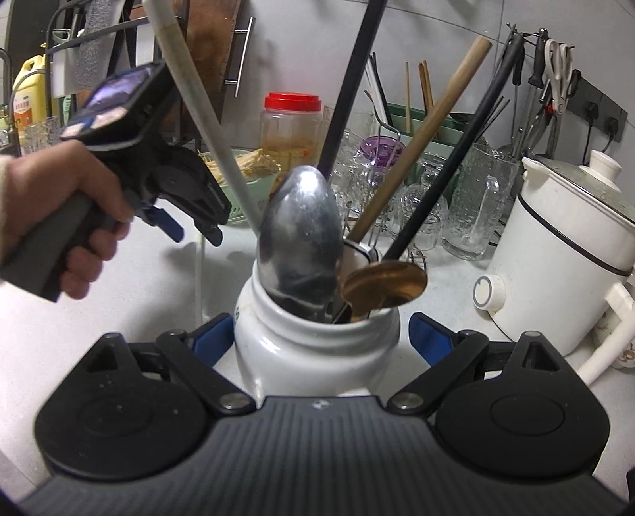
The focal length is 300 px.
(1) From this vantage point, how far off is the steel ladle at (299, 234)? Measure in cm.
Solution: 8.8 cm
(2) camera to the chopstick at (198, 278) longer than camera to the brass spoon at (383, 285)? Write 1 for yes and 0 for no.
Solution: 1
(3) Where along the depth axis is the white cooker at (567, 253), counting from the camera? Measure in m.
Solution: 0.192 m
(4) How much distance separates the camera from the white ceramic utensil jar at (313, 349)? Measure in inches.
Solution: 3.7 in
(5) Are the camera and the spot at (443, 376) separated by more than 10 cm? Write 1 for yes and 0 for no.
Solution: 0
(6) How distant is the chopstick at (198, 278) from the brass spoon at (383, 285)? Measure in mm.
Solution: 251 mm
